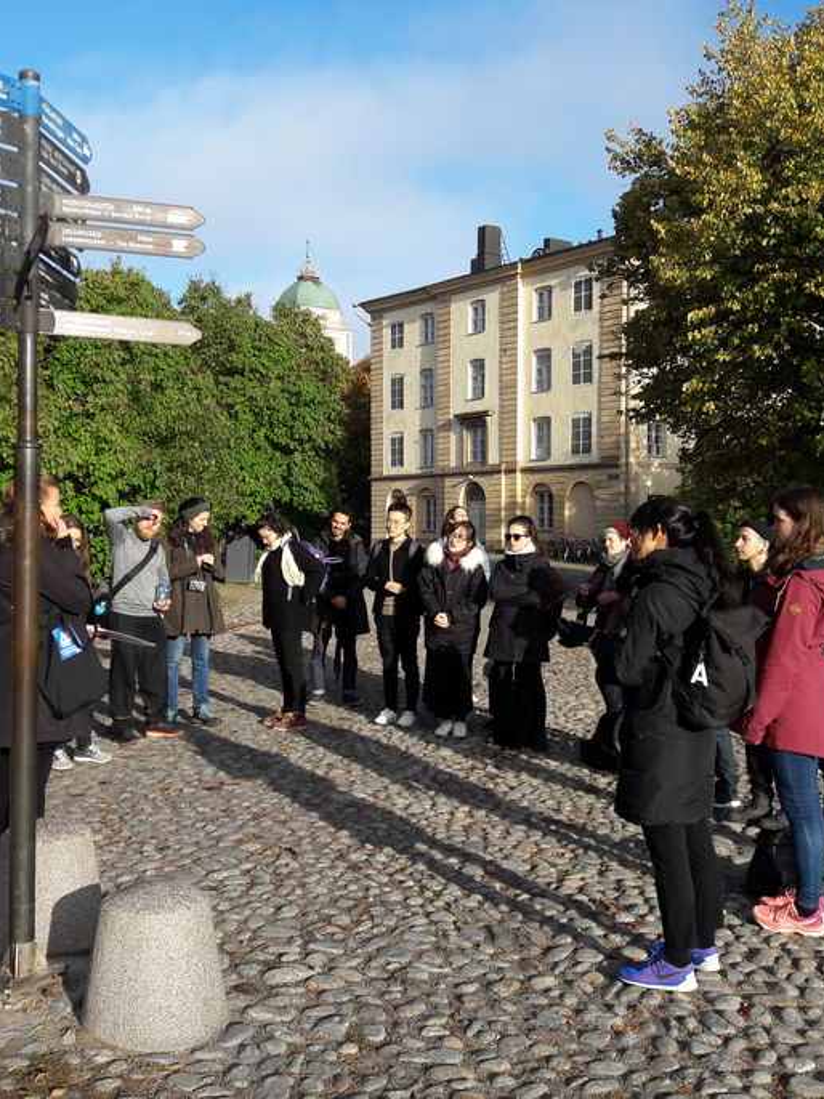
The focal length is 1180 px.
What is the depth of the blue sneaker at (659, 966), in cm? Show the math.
Edges: (618, 971), (696, 981)
True size parallel to the image plane ≈ 27.2 cm
Size in pixels = √((696 - 618)² + (981 - 971)²) = 79 px
Depth = focal length · true size / size in pixels = 1180 · 27.2 / 79 = 406.3 cm
